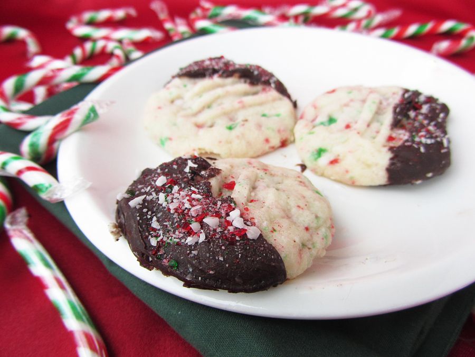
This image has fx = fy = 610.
closest between the chocolate dipped cookie at <225, 223> and the red and white striped candy cane at <109, 33>: chocolate dipped cookie
the point at <31, 304> depth (millimeters): 186
distance camera to the point at <332, 189> (millimeters): 203
the point at <463, 137> camera distance (millimeters): 209
estimated depth of the point at <174, 134> (millimeters): 209
